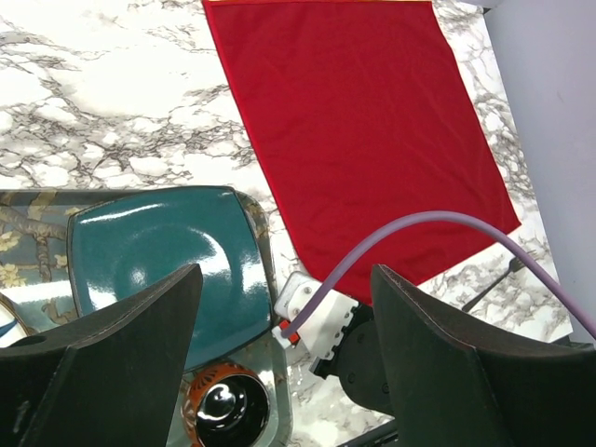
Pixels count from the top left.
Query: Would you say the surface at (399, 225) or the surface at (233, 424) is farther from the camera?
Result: The surface at (233, 424)
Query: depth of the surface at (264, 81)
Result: 499 mm
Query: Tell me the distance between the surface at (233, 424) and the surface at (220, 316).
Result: 107 mm
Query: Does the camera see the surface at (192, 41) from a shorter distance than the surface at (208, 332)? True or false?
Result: False
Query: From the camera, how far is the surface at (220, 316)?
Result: 385 mm
